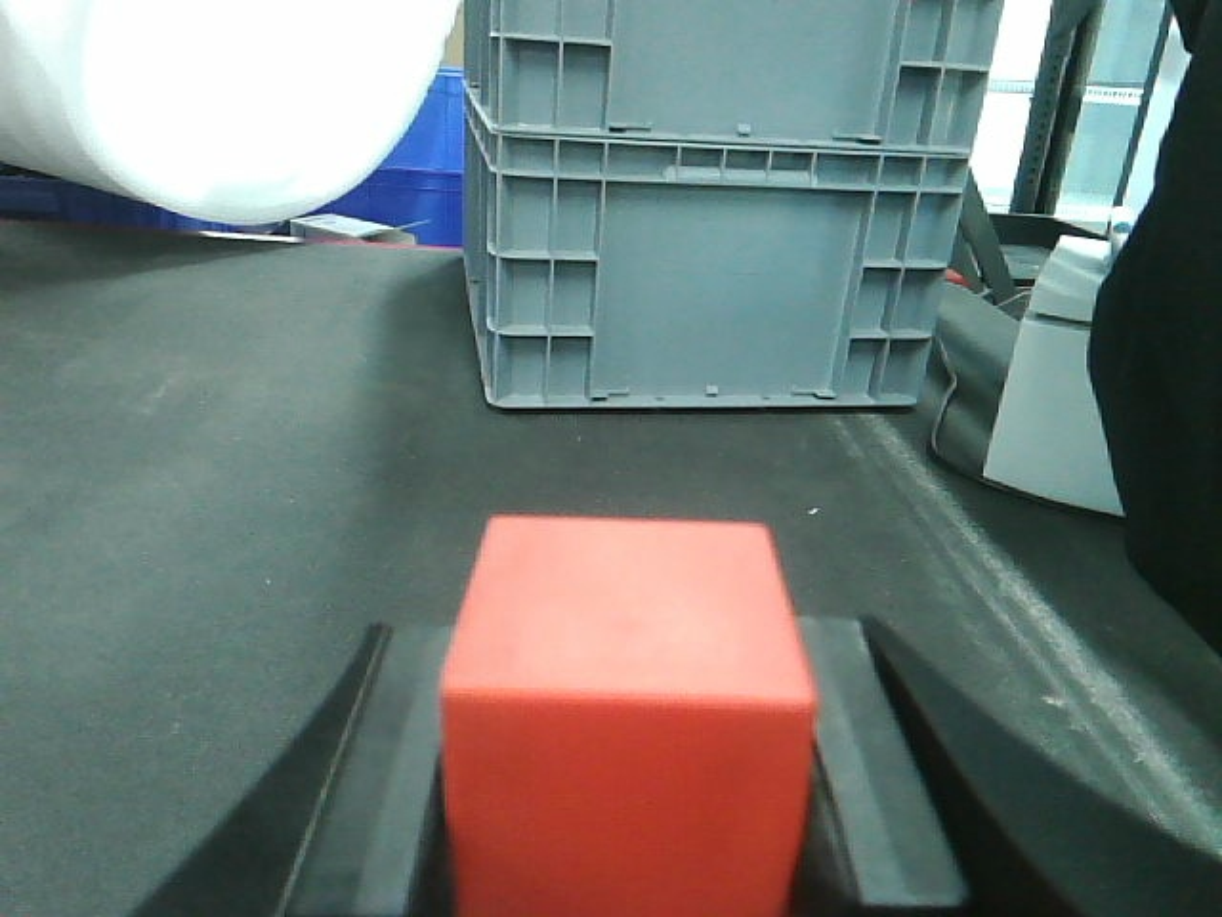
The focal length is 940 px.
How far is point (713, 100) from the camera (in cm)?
73.5
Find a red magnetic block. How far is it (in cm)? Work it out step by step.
Pixel: (631, 688)
Opposite edges: (443, 717), (814, 717)
Size in the image = 814 - 443 = 371 px
Physical size ≈ 3.1 cm
Distance from the camera = focal length × physical size / size in the image = 940 × 3.1 / 371 = 7.9 cm
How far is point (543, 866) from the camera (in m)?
0.085
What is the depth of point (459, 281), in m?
1.154
